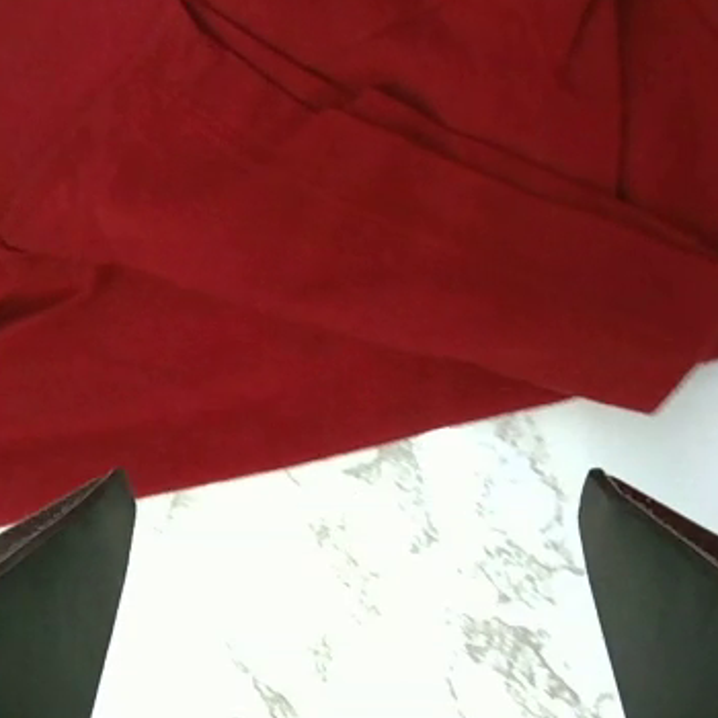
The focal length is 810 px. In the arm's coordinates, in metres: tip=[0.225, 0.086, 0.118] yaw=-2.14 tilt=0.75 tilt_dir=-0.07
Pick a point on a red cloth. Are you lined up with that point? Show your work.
Red cloth: at (255, 179)
Going straight down, the gripper lands at: (496, 381)
Gap right in the picture ≈ -0.074 m
Gap up in the picture ≈ 0.060 m
Picture right, in the arm's axes = (cos(yaw), sin(yaw)) = (cos(-2.14), sin(-2.14)) = (-0.539, -0.842)
Picture up, in the arm's axes = (-sin(yaw), cos(yaw)) = (0.842, -0.539)
Move = gap right × picture right + gap up × picture up = -0.074 × (-0.539, -0.842) + 0.060 × (0.842, -0.539) = (0.090, 0.030) m
Target = tip + move = (0.225, 0.086) + (0.090, 0.030) = (0.315, 0.116) m
Distance to move = √(0.090² + 0.030²) = 0.095 m
Lined up (within 0.02 m)? 0.095 ≥ 0.02, so no
